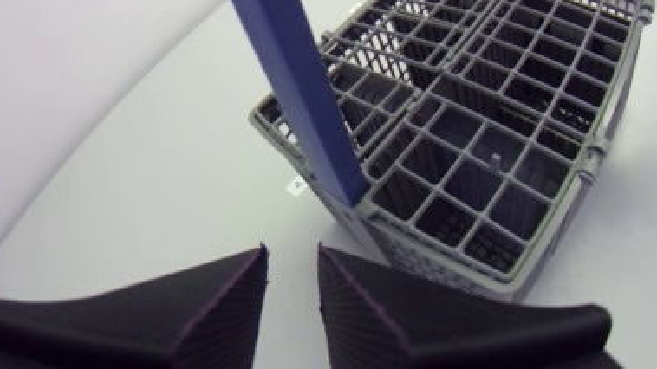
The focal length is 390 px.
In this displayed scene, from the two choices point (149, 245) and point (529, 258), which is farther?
point (149, 245)

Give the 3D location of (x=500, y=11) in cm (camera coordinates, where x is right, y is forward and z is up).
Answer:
(8.9, 17.1, 8.5)

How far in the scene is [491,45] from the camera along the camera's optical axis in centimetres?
16.2

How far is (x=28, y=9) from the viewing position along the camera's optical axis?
37.1cm

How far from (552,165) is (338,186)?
79mm

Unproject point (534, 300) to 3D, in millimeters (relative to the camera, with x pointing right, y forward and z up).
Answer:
(123, 205, -71)

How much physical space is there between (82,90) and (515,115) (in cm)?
56.3

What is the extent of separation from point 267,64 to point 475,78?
0.336 ft

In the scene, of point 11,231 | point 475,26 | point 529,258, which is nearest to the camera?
point 529,258

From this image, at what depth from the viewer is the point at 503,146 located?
0.455ft

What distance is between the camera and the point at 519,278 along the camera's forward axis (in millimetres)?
112

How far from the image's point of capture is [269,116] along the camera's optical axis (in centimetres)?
19.3

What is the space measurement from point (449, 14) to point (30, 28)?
20.43 inches

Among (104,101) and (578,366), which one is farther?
(104,101)

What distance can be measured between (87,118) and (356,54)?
49.4 centimetres

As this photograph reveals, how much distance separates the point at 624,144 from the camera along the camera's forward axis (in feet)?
0.73

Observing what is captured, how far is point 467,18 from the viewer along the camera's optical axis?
175 millimetres

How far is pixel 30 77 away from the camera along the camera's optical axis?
16.33 inches

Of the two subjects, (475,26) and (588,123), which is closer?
(588,123)

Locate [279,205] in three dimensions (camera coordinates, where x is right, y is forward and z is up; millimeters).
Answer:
(-39, 312, -17)

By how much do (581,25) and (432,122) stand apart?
9.4cm

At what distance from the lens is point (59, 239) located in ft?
1.32

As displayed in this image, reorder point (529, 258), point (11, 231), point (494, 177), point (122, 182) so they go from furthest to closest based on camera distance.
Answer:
point (11, 231) → point (122, 182) → point (494, 177) → point (529, 258)
